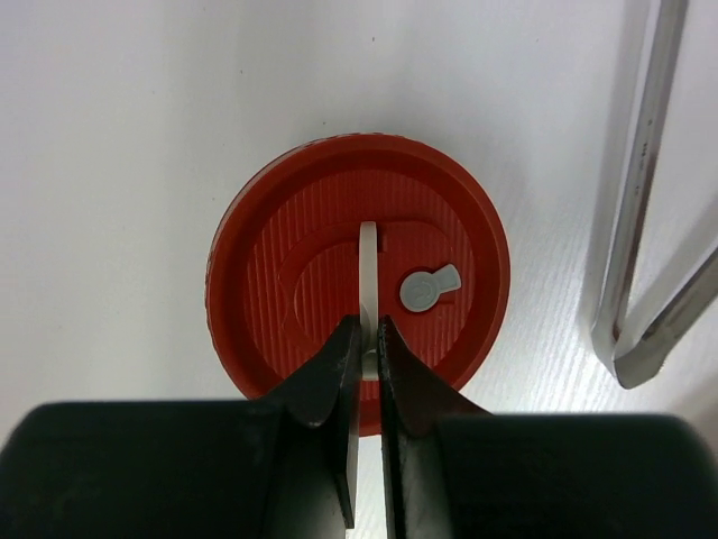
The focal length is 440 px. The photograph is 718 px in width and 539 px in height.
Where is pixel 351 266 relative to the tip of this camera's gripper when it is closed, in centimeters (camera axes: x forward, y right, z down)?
(0.8, -0.6, -2.0)

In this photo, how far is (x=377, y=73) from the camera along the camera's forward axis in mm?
202

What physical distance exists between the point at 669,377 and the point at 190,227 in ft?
0.828

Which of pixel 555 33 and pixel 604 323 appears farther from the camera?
pixel 604 323

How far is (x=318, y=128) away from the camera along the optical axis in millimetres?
212

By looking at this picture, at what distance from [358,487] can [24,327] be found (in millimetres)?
226

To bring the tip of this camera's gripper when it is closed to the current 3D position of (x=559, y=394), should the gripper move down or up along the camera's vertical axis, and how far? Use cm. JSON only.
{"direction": "down", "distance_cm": 4.3}

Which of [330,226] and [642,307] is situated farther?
[642,307]

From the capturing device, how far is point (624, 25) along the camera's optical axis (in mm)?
182

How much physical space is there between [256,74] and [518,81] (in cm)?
12.3

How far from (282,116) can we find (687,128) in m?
0.181

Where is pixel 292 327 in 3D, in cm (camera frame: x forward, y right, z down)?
(15.9, -2.6, 2.1)

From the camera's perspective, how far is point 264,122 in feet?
0.708

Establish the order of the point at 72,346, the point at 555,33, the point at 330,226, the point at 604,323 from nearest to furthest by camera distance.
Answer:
the point at 330,226 → the point at 555,33 → the point at 604,323 → the point at 72,346

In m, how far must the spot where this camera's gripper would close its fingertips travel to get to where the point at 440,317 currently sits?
0.037

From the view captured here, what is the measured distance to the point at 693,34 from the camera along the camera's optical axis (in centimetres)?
17.8

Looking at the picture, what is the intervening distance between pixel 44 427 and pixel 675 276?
0.235 meters

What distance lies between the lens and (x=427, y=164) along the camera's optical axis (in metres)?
0.156

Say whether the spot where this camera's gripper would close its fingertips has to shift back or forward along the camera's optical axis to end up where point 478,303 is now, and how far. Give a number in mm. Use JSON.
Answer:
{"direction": "forward", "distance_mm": 25}

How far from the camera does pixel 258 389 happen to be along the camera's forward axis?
15.5 cm

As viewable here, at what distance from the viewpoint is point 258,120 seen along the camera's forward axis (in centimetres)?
21.6

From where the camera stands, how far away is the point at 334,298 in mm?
159

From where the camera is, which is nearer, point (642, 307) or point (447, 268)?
point (447, 268)

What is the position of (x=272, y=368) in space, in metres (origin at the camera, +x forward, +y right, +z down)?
(0.161, -0.034, 0.036)

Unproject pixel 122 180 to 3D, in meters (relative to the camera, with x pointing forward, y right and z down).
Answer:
(0.236, -0.131, -0.049)

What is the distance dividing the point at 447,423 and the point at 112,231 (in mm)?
259

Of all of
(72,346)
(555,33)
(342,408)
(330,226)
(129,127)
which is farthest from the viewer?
(72,346)
